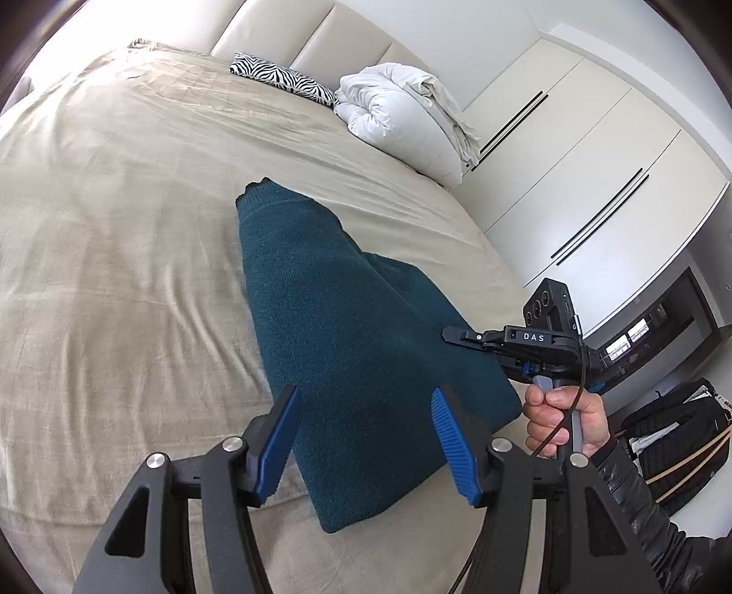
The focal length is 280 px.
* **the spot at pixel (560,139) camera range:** 1.27 m
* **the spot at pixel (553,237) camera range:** 1.43 m
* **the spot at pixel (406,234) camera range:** 0.53 m
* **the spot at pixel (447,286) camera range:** 0.50 m
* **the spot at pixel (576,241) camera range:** 1.32 m
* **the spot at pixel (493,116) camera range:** 1.61 m
